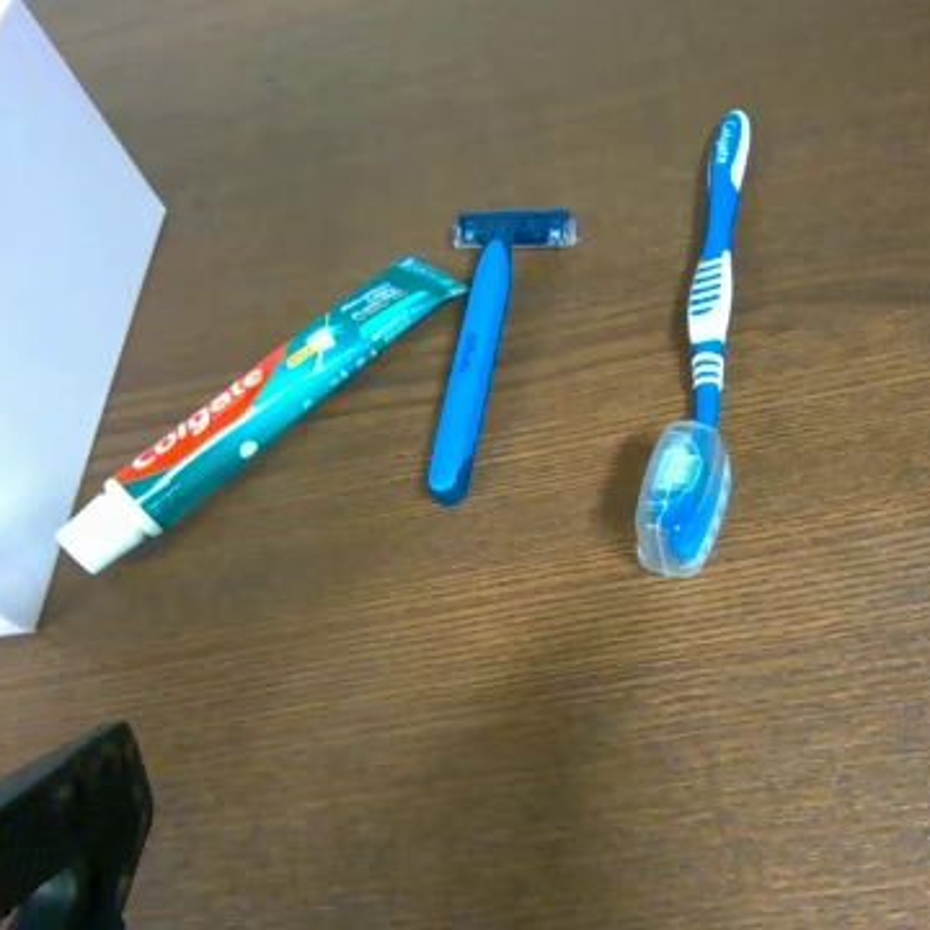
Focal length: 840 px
Along the approach direction, how far is the toothpaste at 202,453 past the fingertips? I need it in mm. A rough figure will do. Use a full sentence.
Answer: To be level with the toothpaste at 202,453, the gripper must still advance 154 mm.
The blue plastic razor at 523,228 is the target. How far do I shift sideways and vertically to align? I need it in mm. A rough figure will do. Use a full sentence.
Answer: The gripper is lined up with the blue plastic razor at 523,228 once it moves 10 mm left and 24 mm up.
Along the line the hand is pointing, how far ahead of the fingertips does the blue plastic razor at 523,228 lie? I need it in mm. A rough figure will do. Use a full sentence.
Answer: Along the tool axis, the blue plastic razor at 523,228 sits beyond the tool tip by 229 mm.
What's the along-axis gap between the gripper tips and the blue-and-white toothbrush at 678,507? I need it in mm. A rough figure will do. Use a full sentence.
Answer: Ignoring sideways offset, the blue-and-white toothbrush at 678,507 is ahead of the fingertips along the approach axis by 113 mm.
